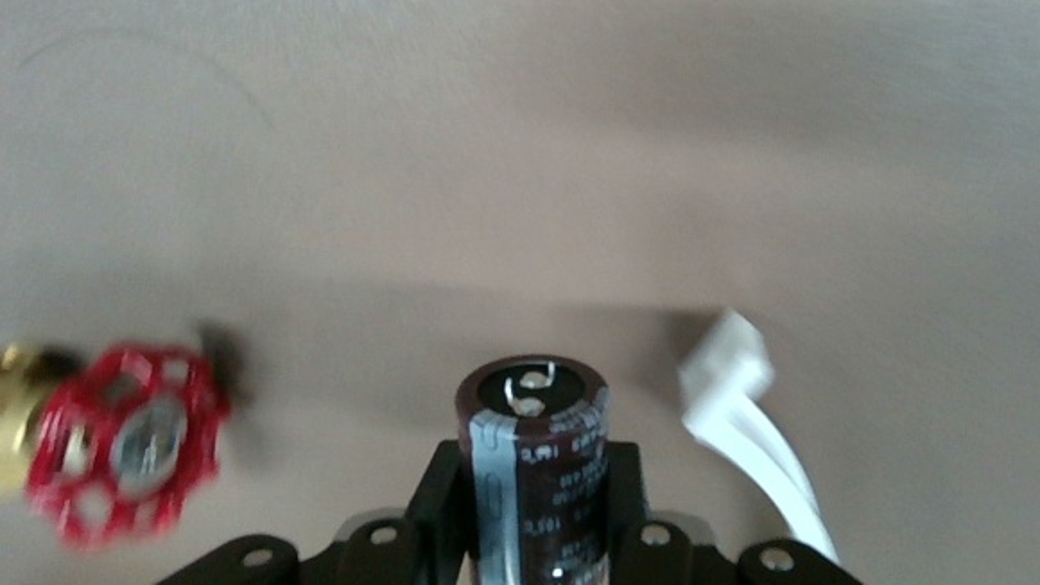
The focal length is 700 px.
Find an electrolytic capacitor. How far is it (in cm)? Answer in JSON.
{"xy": [537, 496], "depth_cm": 12.7}
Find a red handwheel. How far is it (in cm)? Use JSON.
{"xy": [121, 444], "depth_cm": 16.7}
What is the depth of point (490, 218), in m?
0.183
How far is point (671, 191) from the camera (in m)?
0.178
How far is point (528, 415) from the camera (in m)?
0.131
